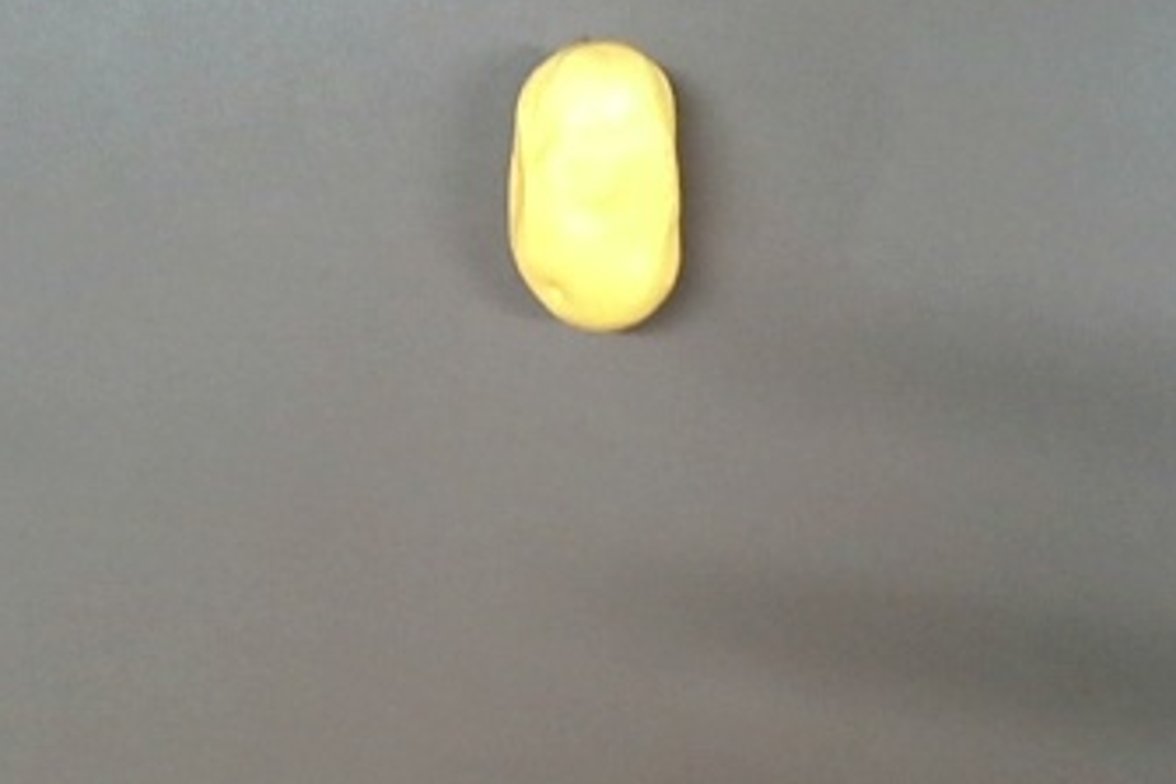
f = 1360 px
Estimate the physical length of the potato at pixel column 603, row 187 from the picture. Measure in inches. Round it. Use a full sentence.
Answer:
The longest measurement of the potato at pixel column 603, row 187 is around 4 inches.
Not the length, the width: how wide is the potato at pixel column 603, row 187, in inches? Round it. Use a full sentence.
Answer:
The width of the potato at pixel column 603, row 187 is 2 inches.
